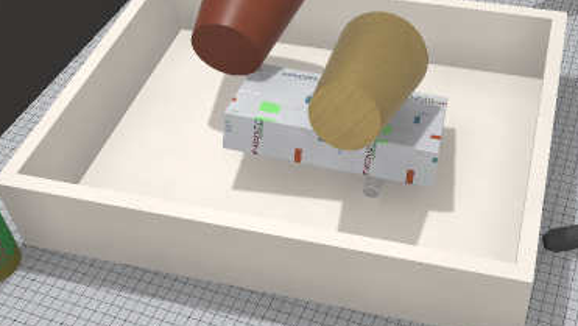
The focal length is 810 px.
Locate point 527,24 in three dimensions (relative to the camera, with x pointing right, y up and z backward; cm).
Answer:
(21.6, 12.6, -71.9)

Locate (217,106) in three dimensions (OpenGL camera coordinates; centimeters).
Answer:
(-6.7, 5.3, -77.5)

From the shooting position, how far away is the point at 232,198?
0.69 m

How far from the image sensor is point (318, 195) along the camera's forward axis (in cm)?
68.7

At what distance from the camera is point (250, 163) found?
721 mm

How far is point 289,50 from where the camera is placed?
2.700ft

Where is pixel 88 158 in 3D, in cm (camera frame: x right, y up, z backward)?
(-17.4, 0.5, -73.2)

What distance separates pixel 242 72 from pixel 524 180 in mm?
261

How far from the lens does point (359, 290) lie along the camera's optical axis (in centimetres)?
59.1

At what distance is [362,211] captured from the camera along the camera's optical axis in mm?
671

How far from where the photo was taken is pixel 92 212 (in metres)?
0.62

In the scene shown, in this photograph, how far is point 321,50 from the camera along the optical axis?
81.8 cm

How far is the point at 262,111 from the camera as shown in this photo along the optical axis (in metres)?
0.66
